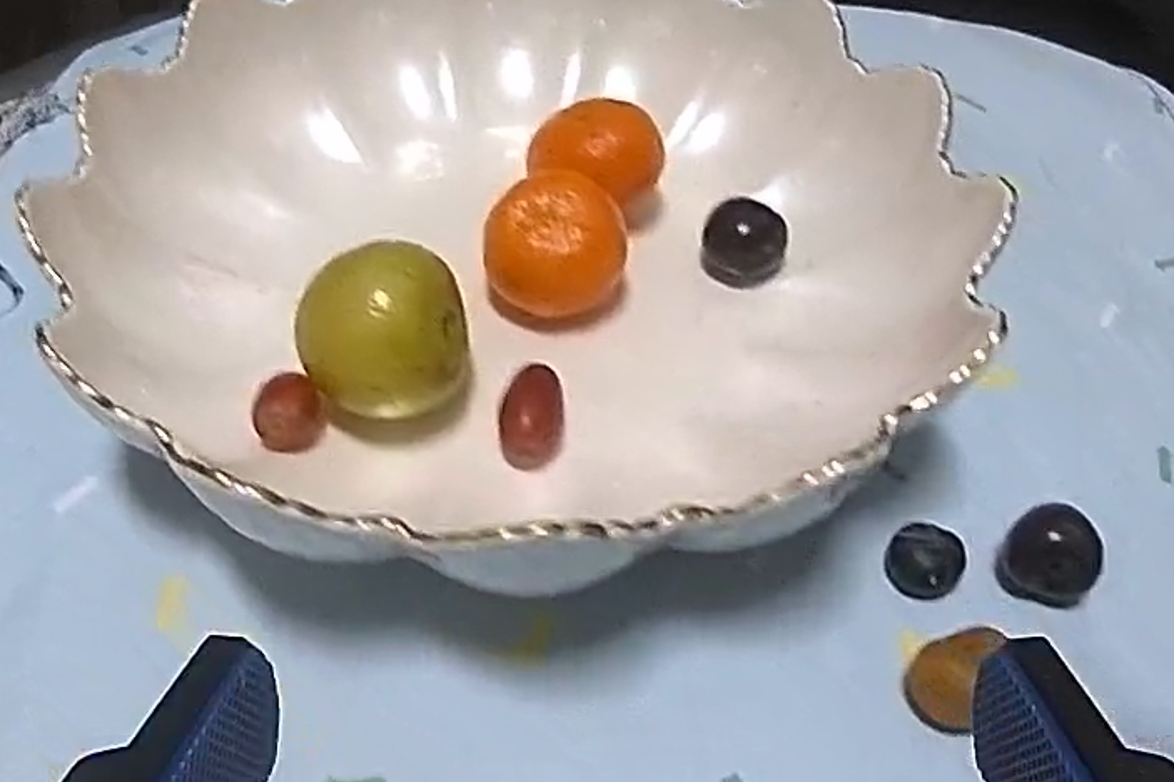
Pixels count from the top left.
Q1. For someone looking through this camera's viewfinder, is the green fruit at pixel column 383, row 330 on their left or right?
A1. left

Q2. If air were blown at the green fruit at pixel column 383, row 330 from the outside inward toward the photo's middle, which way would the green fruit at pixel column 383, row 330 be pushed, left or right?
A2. right

